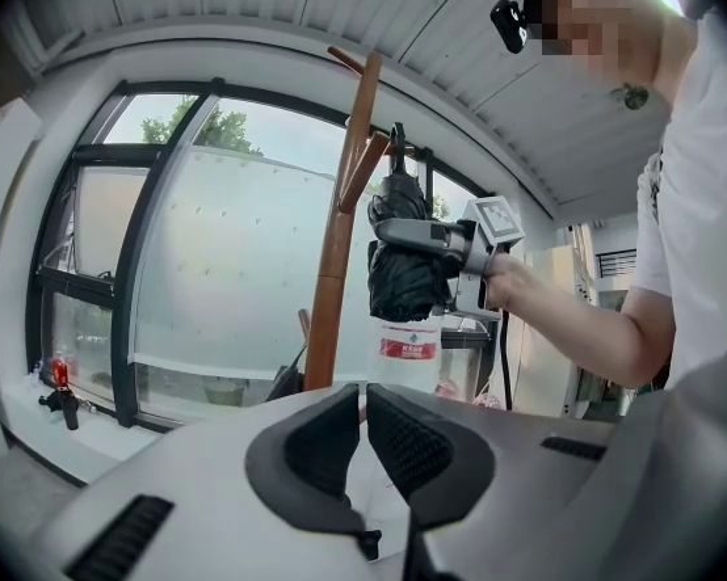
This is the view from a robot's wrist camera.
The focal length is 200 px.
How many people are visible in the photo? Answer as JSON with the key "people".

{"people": 1}

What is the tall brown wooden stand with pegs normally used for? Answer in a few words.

Hanging coats and other items

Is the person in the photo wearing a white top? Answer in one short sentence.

Yes, the person is wearing a white top.

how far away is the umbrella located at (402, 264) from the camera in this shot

Roughly 22.9 cm

